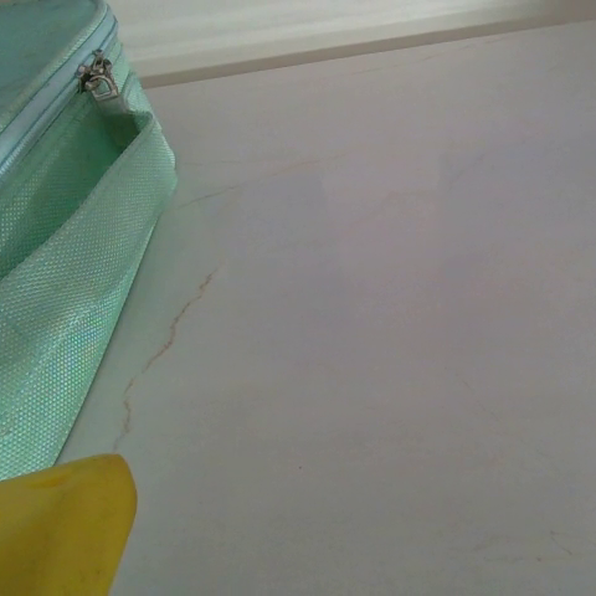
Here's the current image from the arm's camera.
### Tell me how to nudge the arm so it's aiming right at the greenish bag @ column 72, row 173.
Left 0.116 m / up 0.034 m

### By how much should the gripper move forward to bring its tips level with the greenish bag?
0.119 m

